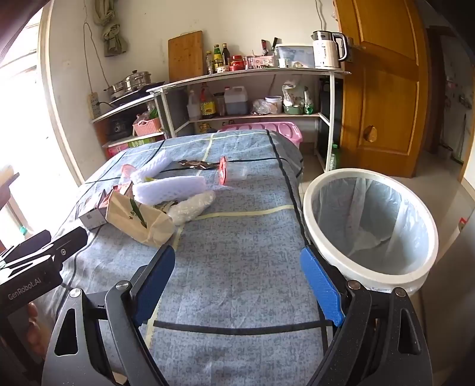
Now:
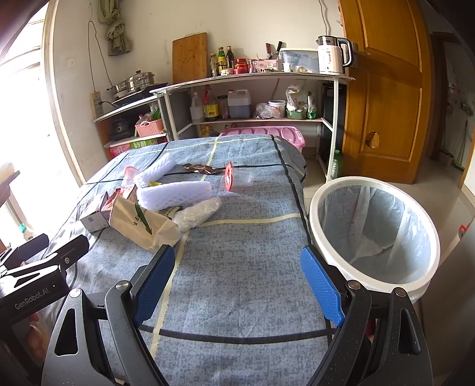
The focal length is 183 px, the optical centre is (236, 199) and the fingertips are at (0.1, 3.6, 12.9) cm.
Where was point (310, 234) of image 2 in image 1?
[303, 225]
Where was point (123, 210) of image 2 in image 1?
[118, 205]
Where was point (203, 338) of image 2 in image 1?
[196, 329]
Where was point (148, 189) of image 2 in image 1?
[143, 185]
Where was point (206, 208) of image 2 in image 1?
[200, 202]
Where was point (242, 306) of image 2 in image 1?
[234, 297]
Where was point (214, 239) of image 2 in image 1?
[208, 232]
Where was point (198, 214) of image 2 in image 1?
[192, 207]
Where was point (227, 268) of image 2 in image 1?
[220, 259]
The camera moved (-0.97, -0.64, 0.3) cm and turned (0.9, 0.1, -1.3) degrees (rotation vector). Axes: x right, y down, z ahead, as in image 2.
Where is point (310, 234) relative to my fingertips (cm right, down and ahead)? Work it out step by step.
Match in image 1: (303, 225)
Lens distortion: small
Without the rotation = (303, 225) rotated by (-0.9, -0.1, 1.3) degrees = (302, 229)
Parallax in x = 302 − 310 = -8 px, too small to triangulate
Depth by eye ≈ 21.9 cm
Right of the camera ≈ 9.5 cm
Down from the camera ≈ 4.5 cm
From the fingertips = (right, down, depth) − fingertips = (9.5, 4.5, 21.9) − (0.1, 3.6, 12.9) = (9.4, 0.9, 9.0) cm
If I closed now, would that point be between the fingertips? no
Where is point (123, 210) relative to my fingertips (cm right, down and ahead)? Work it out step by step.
Match in image 1: (118, 205)
Lens distortion: too large to triangulate
Depth by eye ≈ 19.1 cm
Right of the camera ≈ -13.7 cm
Down from the camera ≈ 1.2 cm
From the fingertips = (right, down, depth) − fingertips = (-13.7, 1.2, 19.1) − (0.1, 3.6, 12.9) = (-13.8, -2.4, 6.2) cm
If I closed now, would that point be between the fingertips? no
